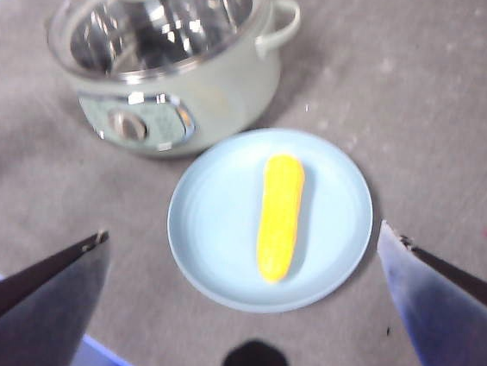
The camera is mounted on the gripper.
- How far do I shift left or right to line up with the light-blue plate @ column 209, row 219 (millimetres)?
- Left 41 millimeters.
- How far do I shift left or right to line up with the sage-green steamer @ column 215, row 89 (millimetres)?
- Left 32 millimeters.
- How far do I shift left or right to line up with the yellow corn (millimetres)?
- Right 30 millimeters.
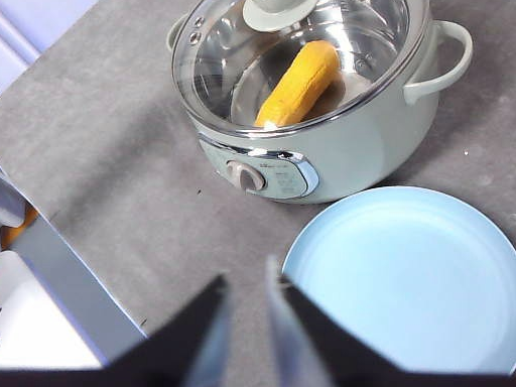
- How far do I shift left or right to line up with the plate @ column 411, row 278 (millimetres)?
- Right 140 millimeters.
